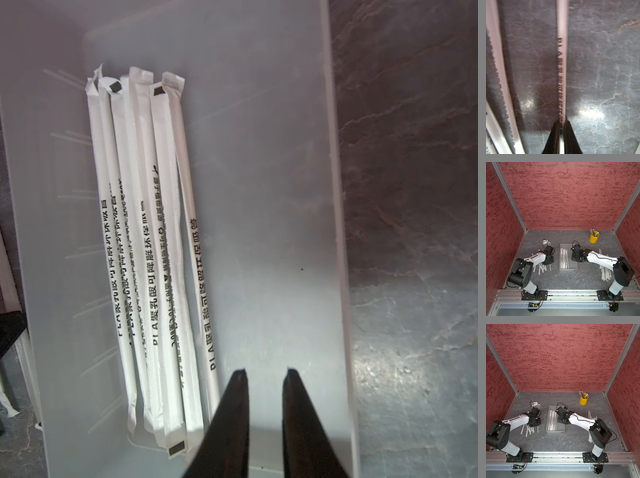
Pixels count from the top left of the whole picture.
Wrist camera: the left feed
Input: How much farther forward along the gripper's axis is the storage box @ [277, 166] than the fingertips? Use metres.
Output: ~0.097 metres
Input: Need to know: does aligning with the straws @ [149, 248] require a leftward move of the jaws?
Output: Yes
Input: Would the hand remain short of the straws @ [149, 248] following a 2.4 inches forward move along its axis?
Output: Yes
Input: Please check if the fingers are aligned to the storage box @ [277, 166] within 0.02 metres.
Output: No
